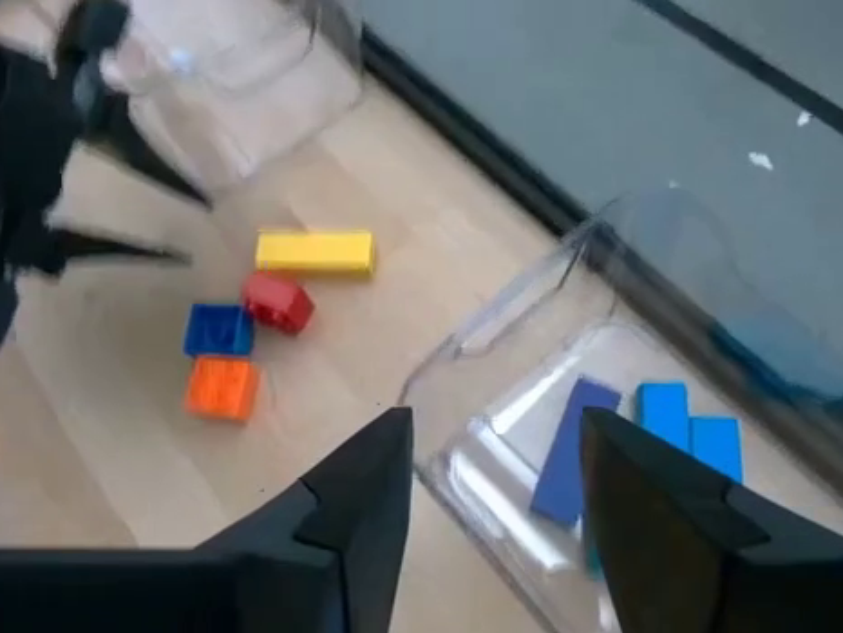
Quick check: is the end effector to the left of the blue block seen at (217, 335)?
No.
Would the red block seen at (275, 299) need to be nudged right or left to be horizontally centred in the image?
right
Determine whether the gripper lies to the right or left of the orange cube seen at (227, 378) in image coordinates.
right
